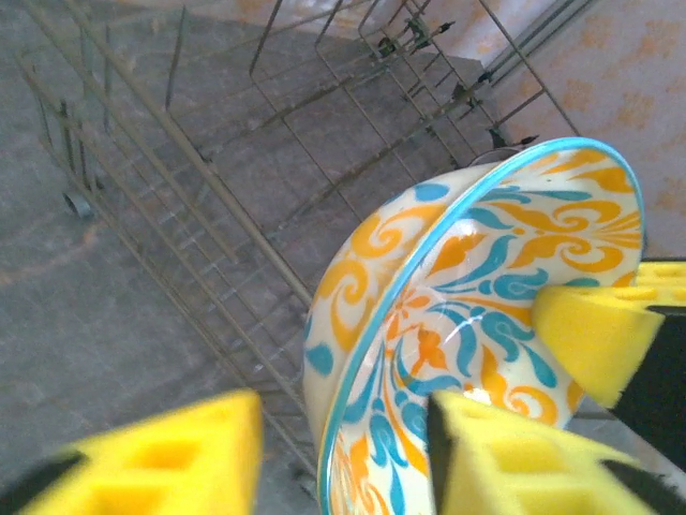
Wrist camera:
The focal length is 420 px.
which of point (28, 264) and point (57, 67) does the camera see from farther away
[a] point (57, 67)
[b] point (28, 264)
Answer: [a]
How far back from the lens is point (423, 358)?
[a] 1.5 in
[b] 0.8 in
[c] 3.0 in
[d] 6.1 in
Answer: [d]
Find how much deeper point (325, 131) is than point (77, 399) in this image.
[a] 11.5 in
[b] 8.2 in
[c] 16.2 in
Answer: [b]
